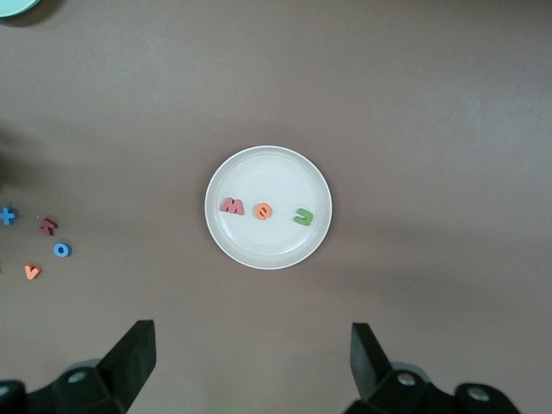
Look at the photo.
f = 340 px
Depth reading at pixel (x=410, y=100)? 19.8 inches
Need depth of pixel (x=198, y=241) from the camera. 22.2 inches
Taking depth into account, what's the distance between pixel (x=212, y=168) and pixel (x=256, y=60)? 7.0 inches
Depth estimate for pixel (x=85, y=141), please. 21.0 inches
